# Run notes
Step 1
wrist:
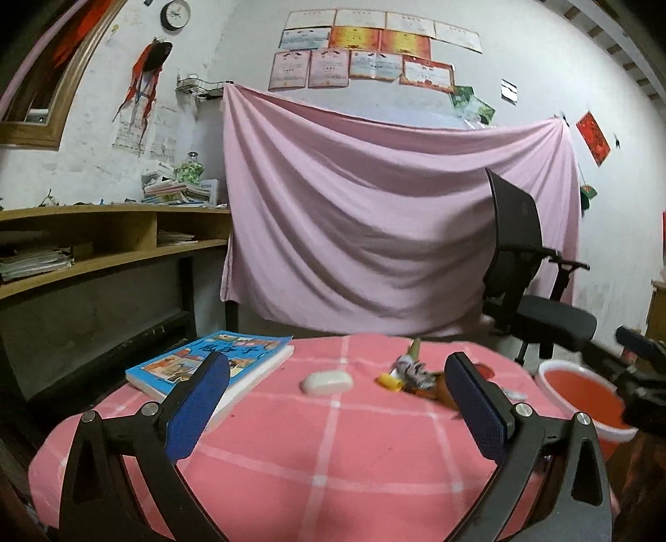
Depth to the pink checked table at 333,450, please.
17.4 cm

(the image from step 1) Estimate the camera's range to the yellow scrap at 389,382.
27.9 cm

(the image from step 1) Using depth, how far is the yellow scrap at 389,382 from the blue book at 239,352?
19.0 cm

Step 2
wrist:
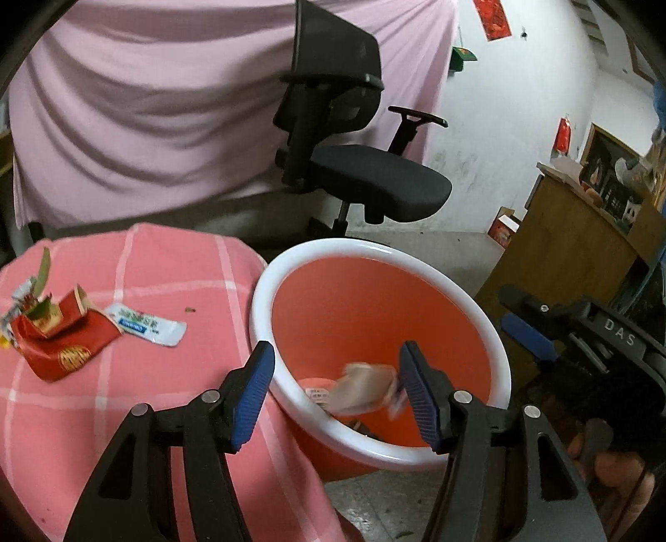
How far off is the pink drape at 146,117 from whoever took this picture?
51.5 cm

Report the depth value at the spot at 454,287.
32.5 cm

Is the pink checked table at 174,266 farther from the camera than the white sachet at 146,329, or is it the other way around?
The pink checked table

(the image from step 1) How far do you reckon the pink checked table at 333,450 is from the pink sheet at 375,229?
90.7 cm

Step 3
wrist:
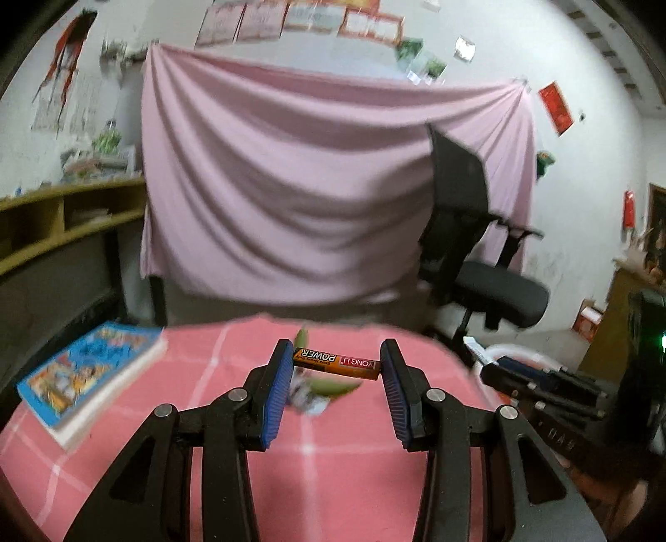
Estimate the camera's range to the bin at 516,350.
37.7 cm

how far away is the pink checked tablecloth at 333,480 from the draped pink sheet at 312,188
88.1 cm

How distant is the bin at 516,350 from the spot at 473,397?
21.6 cm

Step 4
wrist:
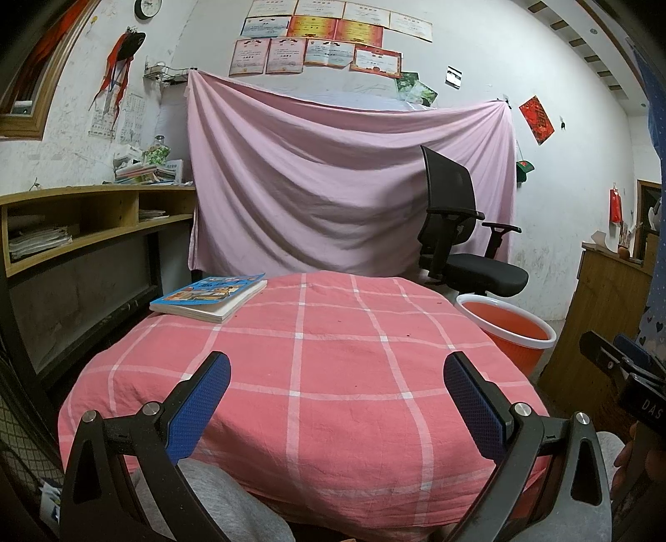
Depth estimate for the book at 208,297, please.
34.8 cm

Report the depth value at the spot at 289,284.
50.3 cm

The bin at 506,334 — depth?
38.1 cm

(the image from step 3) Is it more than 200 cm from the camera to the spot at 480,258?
No

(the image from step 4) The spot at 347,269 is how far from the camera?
126.2 cm

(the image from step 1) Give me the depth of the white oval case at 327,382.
25.3 cm

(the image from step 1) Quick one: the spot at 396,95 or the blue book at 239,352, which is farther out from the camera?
The spot at 396,95

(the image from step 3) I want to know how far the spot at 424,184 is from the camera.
93.0 cm

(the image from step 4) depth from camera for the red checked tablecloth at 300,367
25.2 cm

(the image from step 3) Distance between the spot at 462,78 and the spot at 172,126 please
128.9 cm

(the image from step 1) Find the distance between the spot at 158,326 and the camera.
98.9 cm

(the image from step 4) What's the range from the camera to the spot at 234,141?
100.6 cm

